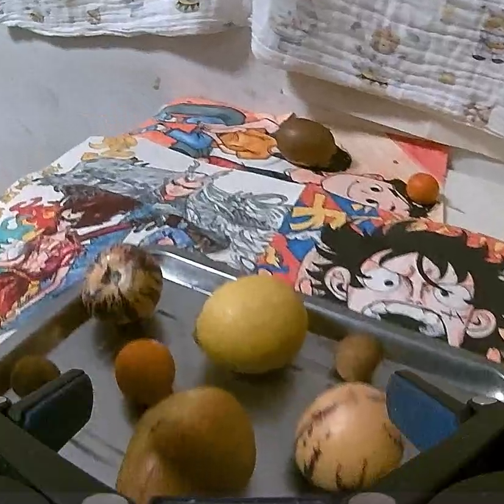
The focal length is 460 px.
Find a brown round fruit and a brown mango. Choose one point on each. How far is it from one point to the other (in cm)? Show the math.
Brown round fruit: pixel (305, 140), depth ≈ 46.4 cm
Brown mango: pixel (187, 445), depth ≈ 16.6 cm
Offset across the image ≈ 21.9 cm
Depth offset = 46.4 - 16.6 = 29.8 cm
Distance = sqrt(offset across the image^2 + depth offset^2) = sqrt(21.9^2 + 29.8^2) = 37.0 cm
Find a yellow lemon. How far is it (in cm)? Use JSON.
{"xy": [251, 323], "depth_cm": 24.0}
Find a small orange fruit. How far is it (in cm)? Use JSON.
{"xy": [423, 187], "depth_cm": 42.6}
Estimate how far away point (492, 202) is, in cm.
45.3
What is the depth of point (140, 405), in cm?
24.1
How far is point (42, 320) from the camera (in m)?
0.267
